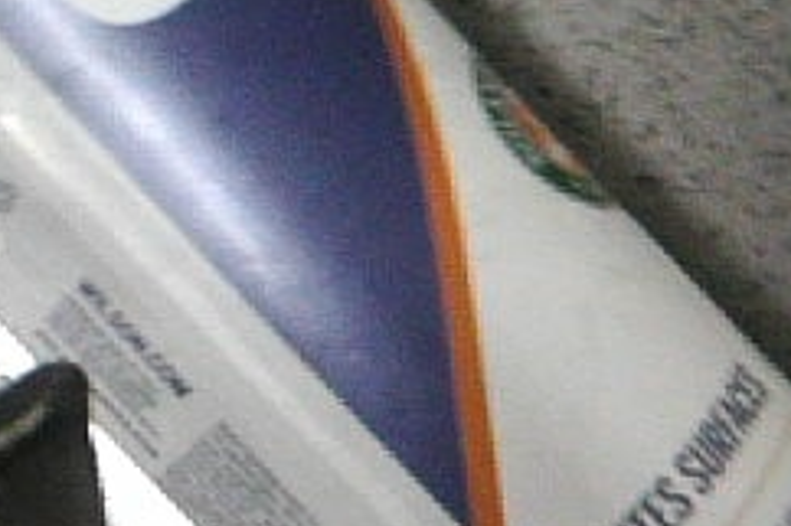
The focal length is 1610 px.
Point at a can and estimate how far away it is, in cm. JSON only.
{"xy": [99, 44], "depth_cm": 19.2}
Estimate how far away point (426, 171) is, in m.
0.20
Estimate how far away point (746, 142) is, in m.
0.28
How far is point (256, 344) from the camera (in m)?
0.19
